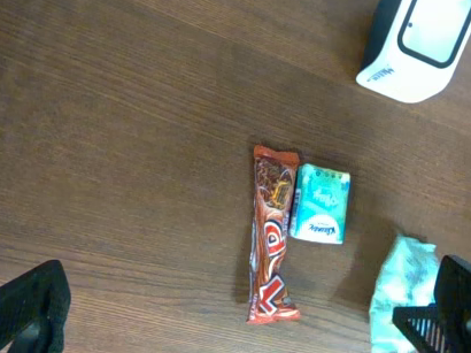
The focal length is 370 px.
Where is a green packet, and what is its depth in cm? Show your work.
Pixel: (324, 184)
Endpoints: (315, 240), (324, 170)
Apparent size = √((324 - 315)² + (240 - 170)²) = 71 px
Actual size ≈ 7.2 cm
Depth = focal length · actual size / apparent size = 370 · 7.2 / 71 = 37.5 cm
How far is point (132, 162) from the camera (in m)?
0.36
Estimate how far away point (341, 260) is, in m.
0.41
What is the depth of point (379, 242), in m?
0.43
